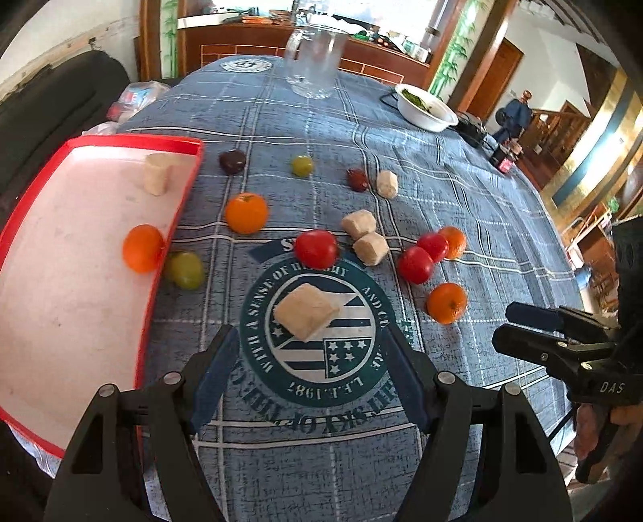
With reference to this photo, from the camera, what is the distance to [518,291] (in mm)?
243

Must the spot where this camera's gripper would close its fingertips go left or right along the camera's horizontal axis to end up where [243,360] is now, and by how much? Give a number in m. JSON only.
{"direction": "left", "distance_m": 0.043}

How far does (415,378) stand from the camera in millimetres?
74

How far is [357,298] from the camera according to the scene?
0.639 ft

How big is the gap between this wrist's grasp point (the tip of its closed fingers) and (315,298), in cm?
2.9

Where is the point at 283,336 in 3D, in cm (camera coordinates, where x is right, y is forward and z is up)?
(-1.8, 16.7, -5.1)

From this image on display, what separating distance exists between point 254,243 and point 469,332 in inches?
8.54

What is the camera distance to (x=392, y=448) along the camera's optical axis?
0.134 meters

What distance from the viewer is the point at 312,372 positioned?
0.519 ft

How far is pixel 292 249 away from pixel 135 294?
0.131 metres

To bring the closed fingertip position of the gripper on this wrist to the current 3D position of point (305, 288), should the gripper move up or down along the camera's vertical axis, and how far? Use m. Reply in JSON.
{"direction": "up", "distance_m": 0.019}

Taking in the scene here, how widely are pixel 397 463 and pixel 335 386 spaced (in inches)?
3.15

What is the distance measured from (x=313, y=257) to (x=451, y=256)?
0.147 meters

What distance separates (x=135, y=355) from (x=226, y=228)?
12.6cm

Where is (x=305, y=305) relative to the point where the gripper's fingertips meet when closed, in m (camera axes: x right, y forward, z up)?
(-0.002, 0.022, 0.009)

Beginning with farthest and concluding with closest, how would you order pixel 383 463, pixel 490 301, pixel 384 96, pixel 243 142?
1. pixel 384 96
2. pixel 243 142
3. pixel 490 301
4. pixel 383 463

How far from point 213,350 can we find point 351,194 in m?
0.210

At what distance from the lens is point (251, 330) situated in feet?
0.537

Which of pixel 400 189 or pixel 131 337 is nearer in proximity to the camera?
pixel 131 337

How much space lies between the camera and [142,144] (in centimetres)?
20.7

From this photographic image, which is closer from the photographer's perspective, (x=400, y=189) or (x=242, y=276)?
(x=242, y=276)

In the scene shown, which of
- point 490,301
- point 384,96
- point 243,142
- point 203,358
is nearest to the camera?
point 203,358

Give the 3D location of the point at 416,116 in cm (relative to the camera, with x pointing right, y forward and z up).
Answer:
(21.1, 39.2, 29.1)

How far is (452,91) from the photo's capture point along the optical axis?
0.967 meters

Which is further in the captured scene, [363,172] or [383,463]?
[363,172]

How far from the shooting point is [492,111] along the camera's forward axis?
3.230 m

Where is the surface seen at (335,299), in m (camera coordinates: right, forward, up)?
(0.020, 0.190, -0.028)
